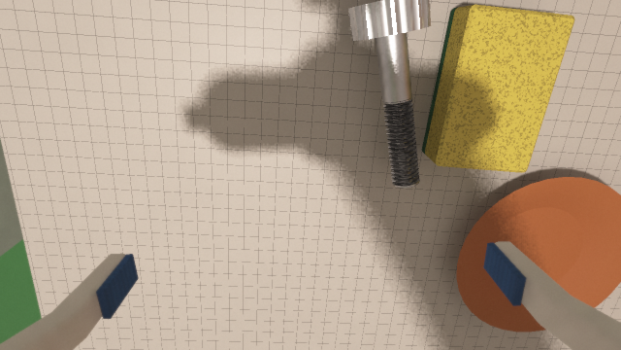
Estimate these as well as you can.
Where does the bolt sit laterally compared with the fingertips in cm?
Right 5.4 cm.
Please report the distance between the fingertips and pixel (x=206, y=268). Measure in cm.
22.3 cm.
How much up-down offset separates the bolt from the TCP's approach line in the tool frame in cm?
Up 4.3 cm.
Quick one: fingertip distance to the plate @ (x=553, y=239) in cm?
28.5 cm.
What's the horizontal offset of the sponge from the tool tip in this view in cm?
Right 11.9 cm.
